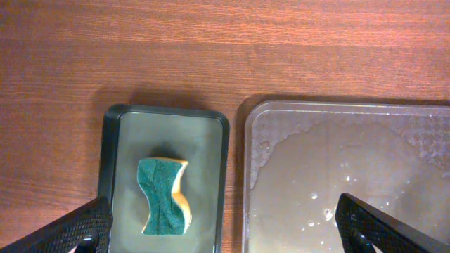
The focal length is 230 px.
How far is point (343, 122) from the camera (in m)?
0.39
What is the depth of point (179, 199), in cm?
35.2
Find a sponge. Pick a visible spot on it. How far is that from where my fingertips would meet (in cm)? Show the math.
Where the fingertips would meet: pixel (223, 207), depth ≈ 9.5 cm
Sponge: pixel (164, 195), depth ≈ 34.1 cm
Ahead = object depth - fingertip depth = 34.1 - 9.5 = 24.6 cm
Right of the fingertips ≈ -9.1 cm
Down from the fingertips ≈ 6.9 cm
Straight-line distance = √(ahead² + right² + down²) = √(24.6² + (-9.1)² + 6.9²) = 27.1 cm
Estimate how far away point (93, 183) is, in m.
0.37
